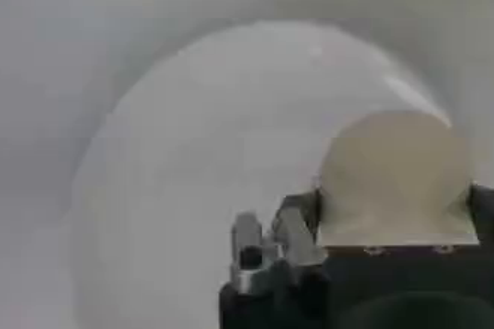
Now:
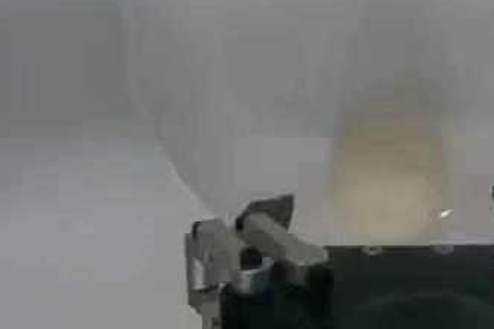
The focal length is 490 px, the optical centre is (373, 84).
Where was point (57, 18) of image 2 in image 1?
[12, 217]
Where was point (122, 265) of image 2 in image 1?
out of view
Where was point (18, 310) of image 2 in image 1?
out of view
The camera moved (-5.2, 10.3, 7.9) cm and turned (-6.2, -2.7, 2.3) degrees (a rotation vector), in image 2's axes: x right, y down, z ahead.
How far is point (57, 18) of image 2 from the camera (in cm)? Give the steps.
Match in image 1: (12, 217)
Lens distortion: too large to triangulate
Estimated depth ≈ 27.8 cm
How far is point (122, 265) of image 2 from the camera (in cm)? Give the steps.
Match in image 1: out of view, so can't triangulate
Estimated depth ≈ 28.7 cm
